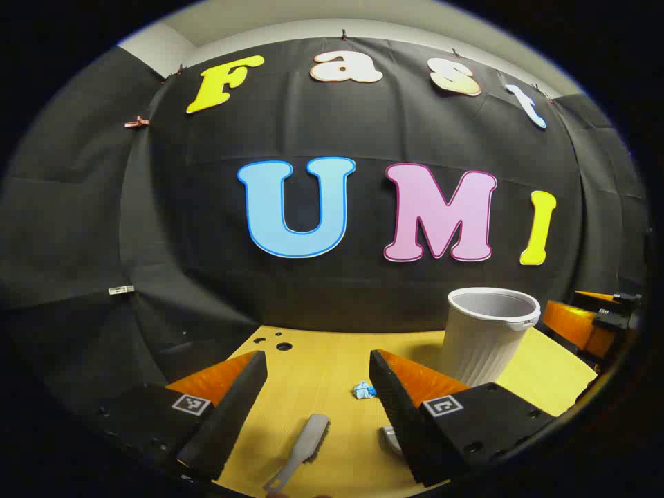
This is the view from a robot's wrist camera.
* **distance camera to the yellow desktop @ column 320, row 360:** 0.572 m
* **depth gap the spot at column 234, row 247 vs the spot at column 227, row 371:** 0.532 m
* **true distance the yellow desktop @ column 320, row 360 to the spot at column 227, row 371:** 0.559 m
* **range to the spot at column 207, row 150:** 0.553 m
